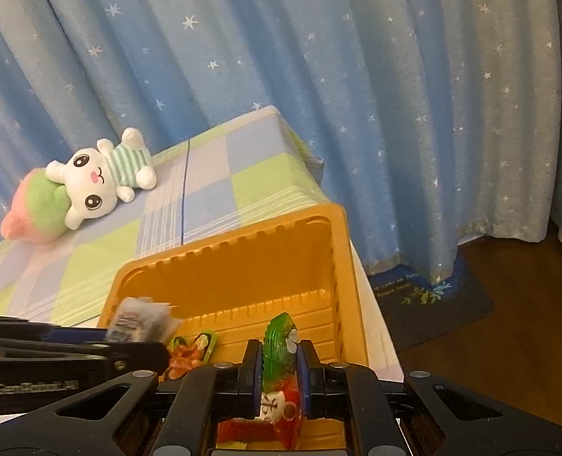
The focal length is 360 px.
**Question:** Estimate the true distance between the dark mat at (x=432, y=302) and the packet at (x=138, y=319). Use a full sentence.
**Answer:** The distance of the dark mat at (x=432, y=302) from the packet at (x=138, y=319) is about 1.063m.

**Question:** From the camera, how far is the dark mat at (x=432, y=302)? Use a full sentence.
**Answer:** The dark mat at (x=432, y=302) is at a depth of 1.081m.

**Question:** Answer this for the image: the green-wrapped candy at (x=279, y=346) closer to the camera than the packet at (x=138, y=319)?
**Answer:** yes

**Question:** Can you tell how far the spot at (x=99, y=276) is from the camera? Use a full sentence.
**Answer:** In this image, the depth of the spot at (x=99, y=276) is roughly 0.453m.

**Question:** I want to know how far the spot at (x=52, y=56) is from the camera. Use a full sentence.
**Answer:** In camera coordinates, the spot at (x=52, y=56) has a depth of 0.572m.

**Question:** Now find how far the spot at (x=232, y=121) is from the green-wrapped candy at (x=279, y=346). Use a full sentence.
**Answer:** Going straight from the green-wrapped candy at (x=279, y=346) to the spot at (x=232, y=121) covers 0.619m.

